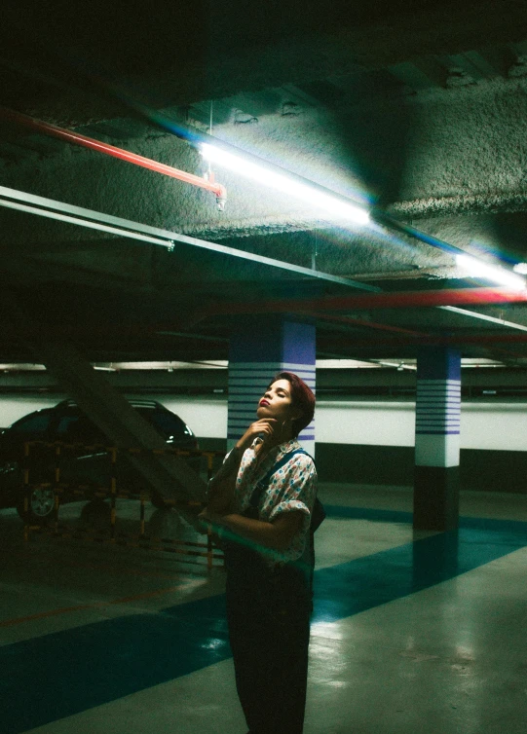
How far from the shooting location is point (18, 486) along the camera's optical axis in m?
13.1

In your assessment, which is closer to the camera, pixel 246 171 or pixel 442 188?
pixel 246 171

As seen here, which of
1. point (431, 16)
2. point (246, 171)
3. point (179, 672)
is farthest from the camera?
point (179, 672)

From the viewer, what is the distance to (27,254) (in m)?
7.83

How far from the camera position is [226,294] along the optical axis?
1013 centimetres

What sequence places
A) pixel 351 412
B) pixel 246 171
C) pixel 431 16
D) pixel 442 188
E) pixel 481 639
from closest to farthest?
1. pixel 431 16
2. pixel 246 171
3. pixel 442 188
4. pixel 481 639
5. pixel 351 412

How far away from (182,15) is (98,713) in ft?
13.6

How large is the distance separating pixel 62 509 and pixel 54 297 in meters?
4.83

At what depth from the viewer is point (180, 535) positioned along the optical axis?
1276 cm

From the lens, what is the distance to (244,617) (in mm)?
3256

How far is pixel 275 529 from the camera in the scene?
3189mm

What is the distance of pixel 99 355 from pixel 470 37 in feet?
57.4

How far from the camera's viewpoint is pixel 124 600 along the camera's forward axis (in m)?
8.38

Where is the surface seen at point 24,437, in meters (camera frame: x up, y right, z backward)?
(-1.24, -4.18, -14.29)

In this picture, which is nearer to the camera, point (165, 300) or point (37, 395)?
point (165, 300)

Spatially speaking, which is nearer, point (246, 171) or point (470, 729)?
point (246, 171)

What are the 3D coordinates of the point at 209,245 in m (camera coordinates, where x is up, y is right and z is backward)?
(0.90, -0.40, -6.03)

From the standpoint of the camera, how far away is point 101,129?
5.04 m

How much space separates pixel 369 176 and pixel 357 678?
11.6 feet

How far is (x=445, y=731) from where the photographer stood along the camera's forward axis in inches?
193

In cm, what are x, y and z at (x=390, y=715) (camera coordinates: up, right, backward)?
(-220, 80, -515)

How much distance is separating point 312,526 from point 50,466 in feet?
34.7

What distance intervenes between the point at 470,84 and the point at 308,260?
3.57 meters
